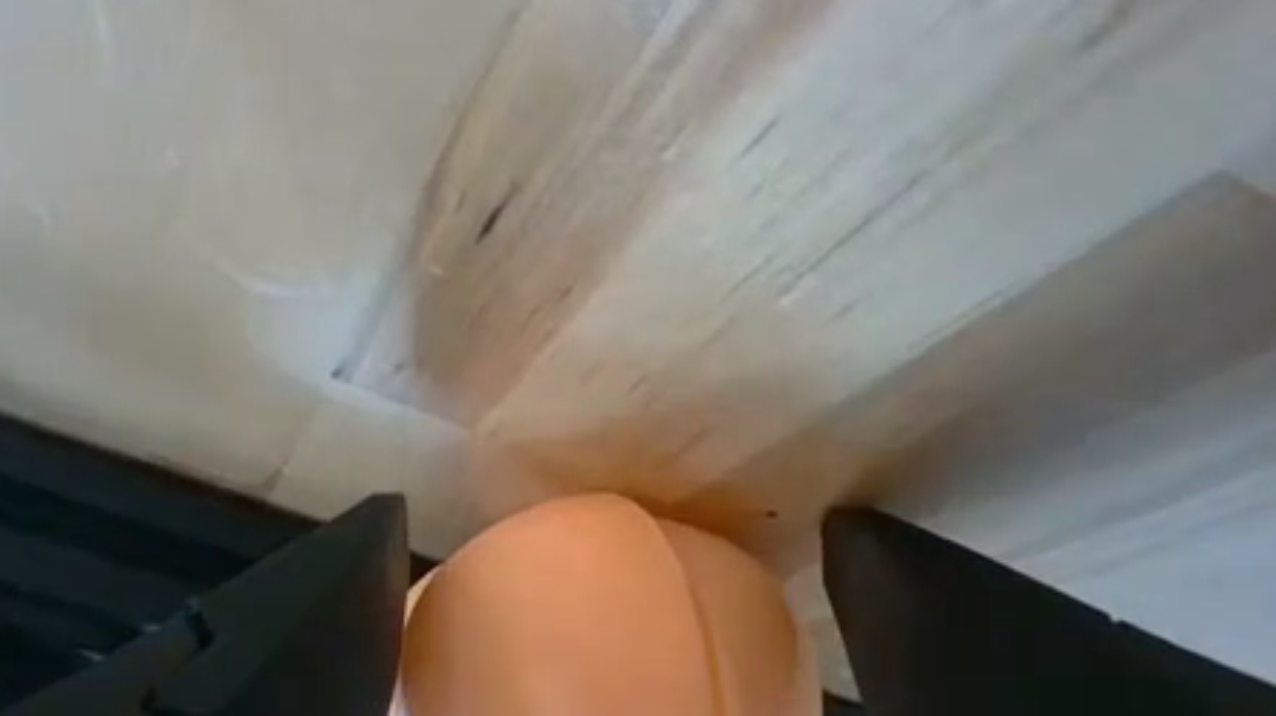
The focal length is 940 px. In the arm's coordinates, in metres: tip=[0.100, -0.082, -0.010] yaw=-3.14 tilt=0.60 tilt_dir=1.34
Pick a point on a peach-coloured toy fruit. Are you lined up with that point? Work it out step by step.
Peach-coloured toy fruit: pixel (604, 708)
Going straight down, the gripper lands at: (625, 536)
Offset right in the image ≈ -0.001 m
Offset up in the image ≈ -0.003 m
Image right, in the arm's axes = (cos(yaw), sin(yaw)) = (cos(-3.14), sin(-3.14)) = (-1.000, -0.002)
Image up, in the arm's axes = (-sin(yaw), cos(yaw)) = (0.002, -1.000)
Move = offset right × image right + offset up × image up = -0.001 × (-1.000, -0.002) + (-0.003) × (0.002, -1.000) = (0.001, 0.003) m
Target = tip + move = (0.100, -0.082) + (0.001, 0.003) = (0.101, -0.079) m
Distance to move = √(0.001² + 0.003²) = 0.003 m
Lined up (within 0.02 m)? 0.003 < 0.02, so yes
